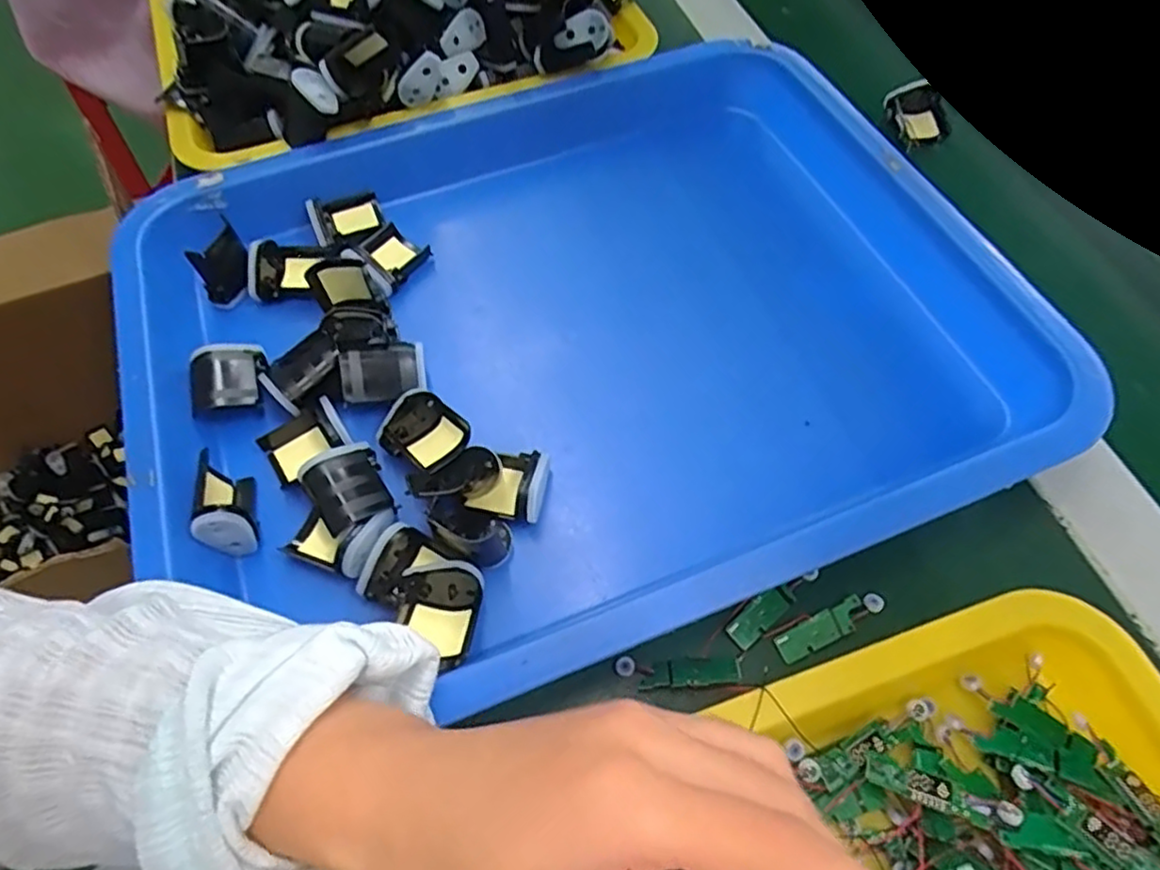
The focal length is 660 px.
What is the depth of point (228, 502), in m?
0.294
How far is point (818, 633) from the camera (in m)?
0.287
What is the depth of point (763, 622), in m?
0.293
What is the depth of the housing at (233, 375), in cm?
34.5
